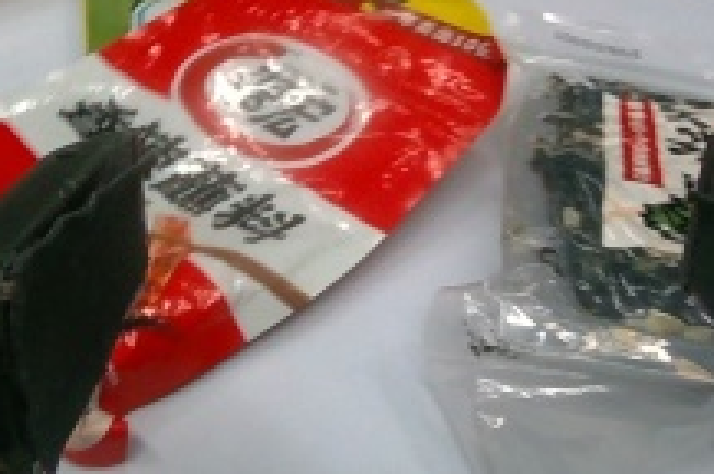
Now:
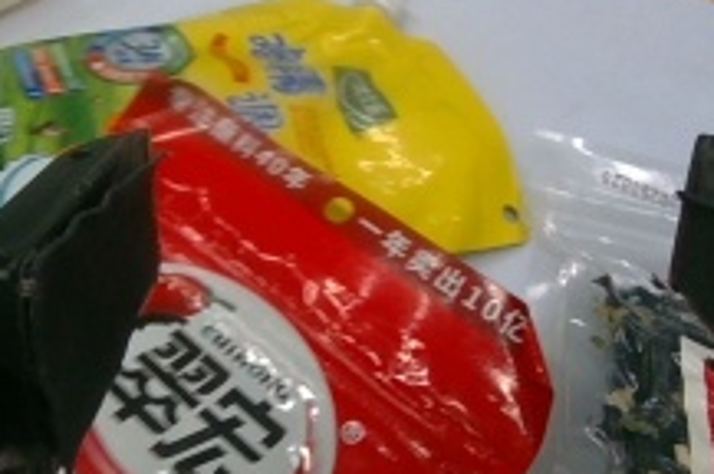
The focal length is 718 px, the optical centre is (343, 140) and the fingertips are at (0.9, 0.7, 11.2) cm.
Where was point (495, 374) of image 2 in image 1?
[474, 73]
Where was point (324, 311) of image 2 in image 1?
[360, 54]
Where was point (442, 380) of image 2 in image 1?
[440, 79]
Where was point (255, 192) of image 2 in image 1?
[315, 2]
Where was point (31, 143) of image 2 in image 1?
out of view
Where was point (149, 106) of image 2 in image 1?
out of view
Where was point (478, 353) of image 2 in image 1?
[463, 64]
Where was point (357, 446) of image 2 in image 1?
[383, 110]
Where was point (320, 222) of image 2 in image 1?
[358, 13]
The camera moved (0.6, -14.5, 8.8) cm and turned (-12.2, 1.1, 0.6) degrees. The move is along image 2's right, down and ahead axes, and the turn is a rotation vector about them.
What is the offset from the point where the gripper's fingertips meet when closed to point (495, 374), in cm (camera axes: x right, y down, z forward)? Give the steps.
Same point in image 1: (474, 73)
Lens distortion: small
Without the rotation = (474, 73) rotated by (12.2, -1.1, -0.6) degrees = (464, -88)
Disparity in y = -88 - 374 = -462 px
Pixels from centre = -88 - 140 = -228 px
Depth = (focal length × move down - pixels from centre × move ahead) / disparity = (718 × (-14.5) - (-228) × 8.8) / (-462) = (-10411 - (-2006.4)) / (-462) = -8404.6 / (-462) = 18.2 cm
Right of the camera = (x - centre x) × depth / focal length = (495 - 343) × 18.2 / 718 = 3.9 cm
Down from the camera = (y - centre y) × depth / focal length = (374 - 140) × 18.2 / 718 = 5.9 cm
Offset = (right, down, depth) - fingertips = (3.9, 5.9, 18.2) - (0.9, 0.7, 11.2) = (3.0, 5.2, 7.0) cm
Between the fingers? no
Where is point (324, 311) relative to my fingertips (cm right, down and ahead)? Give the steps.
Same point in image 1: (360, 54)
Lens distortion: small
Without the rotation = (360, 54) rotated by (12.2, -1.1, -0.6) degrees = (345, -108)
Disparity in y = -108 - 311 = -419 px
Pixels from centre = -108 - 140 = -248 px
Depth = (focal length × move down - pixels from centre × move ahead) / disparity = (718 × (-14.5) - (-248) × 8.8) / (-419) = (-10411 - (-2182.4)) / (-419) = -8228.6 / (-419) = 19.6 cm
Right of the camera = (x - centre x) × depth / focal length = (324 - 343) × 19.6 / 718 = -0.5 cm
Down from the camera = (y - centre y) × depth / focal length = (311 - 140) × 19.6 / 718 = 4.7 cm
Offset = (right, down, depth) - fingertips = (-0.5, 4.7, 19.6) - (0.9, 0.7, 11.2) = (-1.4, 4.0, 8.4) cm
Between the fingers? no
